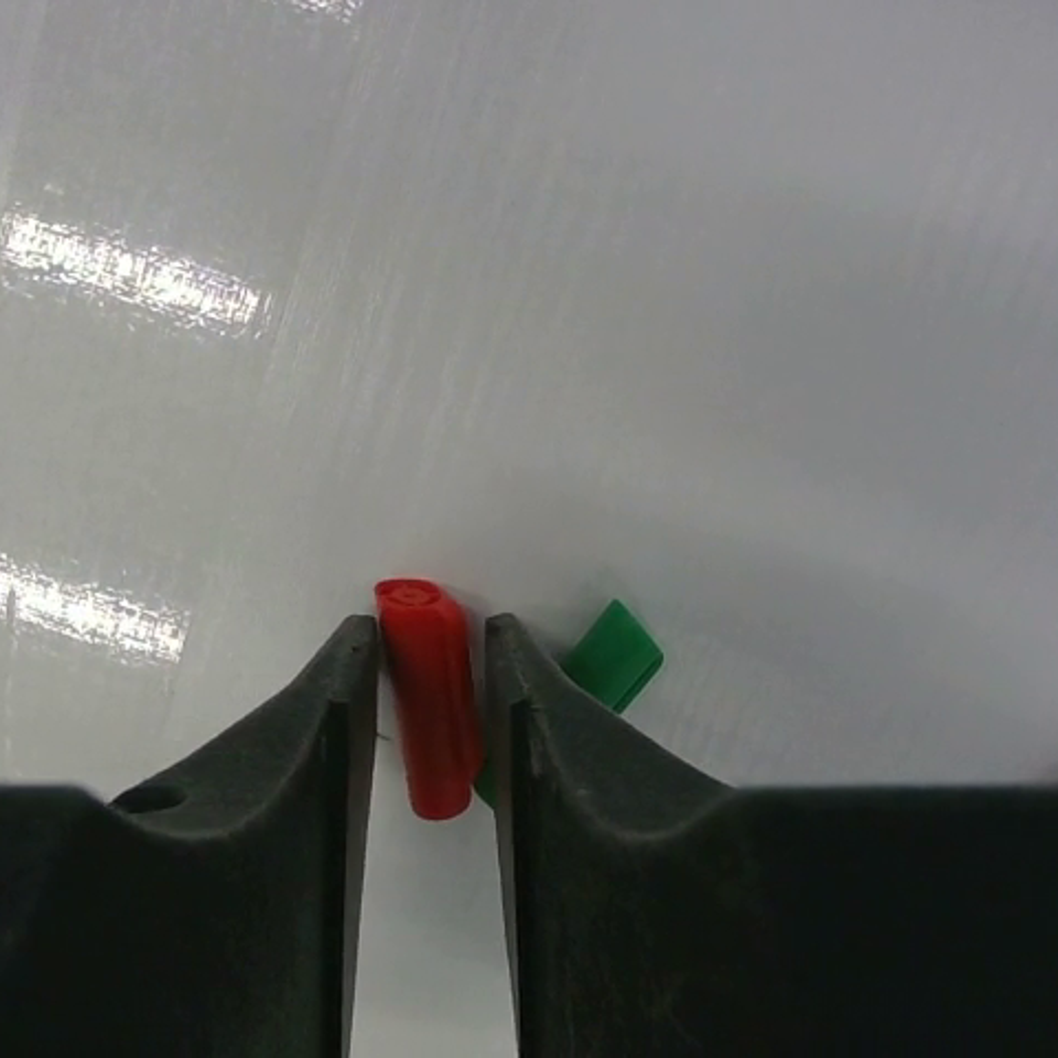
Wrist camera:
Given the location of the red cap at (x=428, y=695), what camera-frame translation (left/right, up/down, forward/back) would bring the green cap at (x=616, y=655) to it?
Left: 31 millimetres, down: 7 millimetres, forward: 1 millimetre.
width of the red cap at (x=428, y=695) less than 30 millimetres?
Yes.
